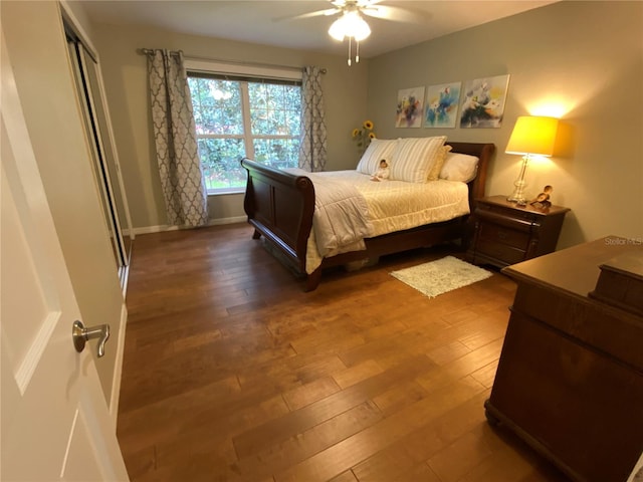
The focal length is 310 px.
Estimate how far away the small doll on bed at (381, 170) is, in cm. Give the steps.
Edges: (386, 159), (374, 180)
Real span ≈ 27.5 cm
Span in pixels = √((386 - 374)² + (180 - 159)²) = 24 px
Distance from the camera = focal length × real span / span in pixels = 310 × 27.5 / 24 = 355.2 cm
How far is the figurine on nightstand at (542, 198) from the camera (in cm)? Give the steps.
Edges: (551, 186), (532, 206)
Real span ≈ 24.3 cm
Span in pixels = √((551 - 532)² + (206 - 186)²) = 28 px
Distance from the camera = focal length × real span / span in pixels = 310 × 24.3 / 28 = 269.0 cm
